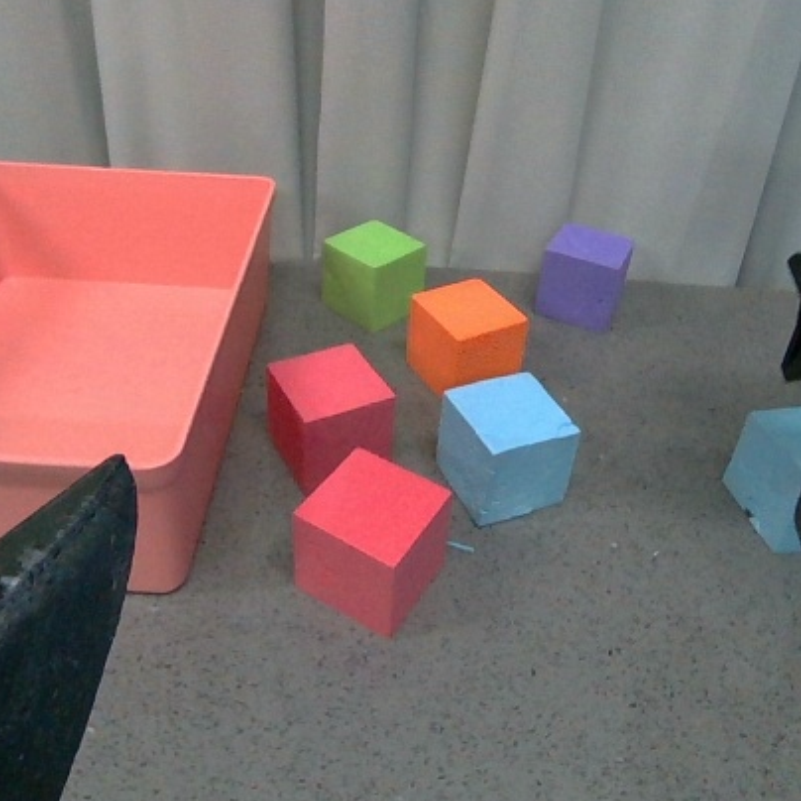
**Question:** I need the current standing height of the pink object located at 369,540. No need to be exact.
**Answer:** Approx. 6 centimeters

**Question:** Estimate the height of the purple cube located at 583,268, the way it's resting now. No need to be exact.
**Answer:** Approx. 6 centimeters

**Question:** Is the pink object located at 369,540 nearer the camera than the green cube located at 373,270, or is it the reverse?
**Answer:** The pink object

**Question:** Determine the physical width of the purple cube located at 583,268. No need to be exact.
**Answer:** Approx. 7 centimeters

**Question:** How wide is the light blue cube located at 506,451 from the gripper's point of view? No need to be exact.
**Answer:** Approx. 9 centimeters

